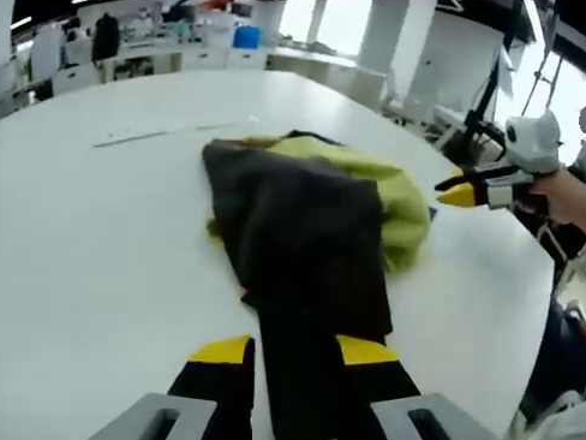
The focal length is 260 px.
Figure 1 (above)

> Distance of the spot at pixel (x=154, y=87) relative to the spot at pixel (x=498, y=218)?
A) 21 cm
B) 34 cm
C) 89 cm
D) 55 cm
C
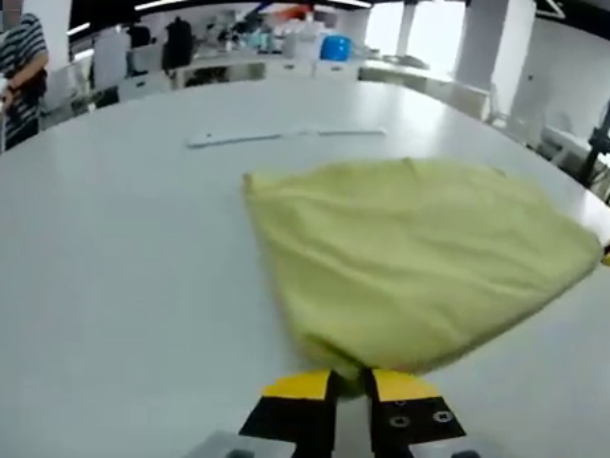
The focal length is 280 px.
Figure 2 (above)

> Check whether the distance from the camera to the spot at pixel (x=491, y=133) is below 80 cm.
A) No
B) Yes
B
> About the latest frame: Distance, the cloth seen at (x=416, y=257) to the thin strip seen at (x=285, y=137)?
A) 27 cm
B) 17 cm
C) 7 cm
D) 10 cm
A
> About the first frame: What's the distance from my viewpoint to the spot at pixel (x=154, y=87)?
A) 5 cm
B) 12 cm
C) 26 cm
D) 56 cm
D
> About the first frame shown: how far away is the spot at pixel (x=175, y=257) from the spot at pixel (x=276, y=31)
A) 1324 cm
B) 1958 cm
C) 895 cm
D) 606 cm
D
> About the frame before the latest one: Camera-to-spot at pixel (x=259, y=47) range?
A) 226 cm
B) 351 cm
A
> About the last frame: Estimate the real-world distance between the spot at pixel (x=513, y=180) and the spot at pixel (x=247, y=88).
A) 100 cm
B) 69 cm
B
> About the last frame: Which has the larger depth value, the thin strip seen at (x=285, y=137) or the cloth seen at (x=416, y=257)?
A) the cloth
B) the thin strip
B
